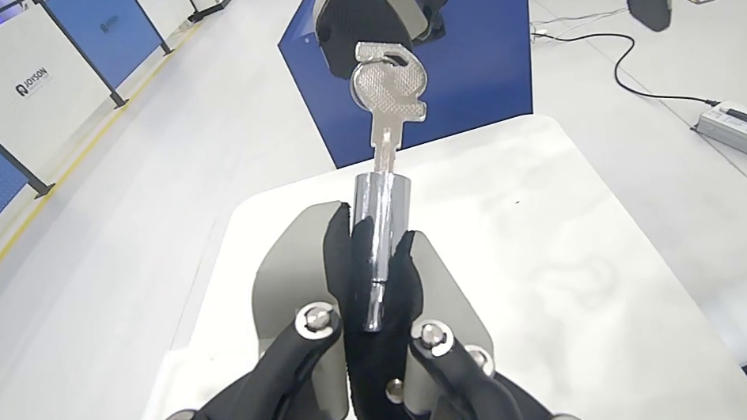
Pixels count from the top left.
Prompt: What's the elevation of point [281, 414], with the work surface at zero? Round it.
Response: 31 centimeters

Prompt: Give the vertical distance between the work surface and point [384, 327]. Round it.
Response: 28 centimeters

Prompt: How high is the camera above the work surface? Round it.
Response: 38 centimeters

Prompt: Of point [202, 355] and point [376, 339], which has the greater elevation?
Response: point [376, 339]

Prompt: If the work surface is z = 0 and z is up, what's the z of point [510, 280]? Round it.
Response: 0 centimeters

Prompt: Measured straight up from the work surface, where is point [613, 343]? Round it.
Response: 0 centimeters

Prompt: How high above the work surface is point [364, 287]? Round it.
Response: 29 centimeters

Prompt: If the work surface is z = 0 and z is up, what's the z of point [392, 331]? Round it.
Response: 28 centimeters

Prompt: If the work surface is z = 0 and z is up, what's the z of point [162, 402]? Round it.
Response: 4 centimeters

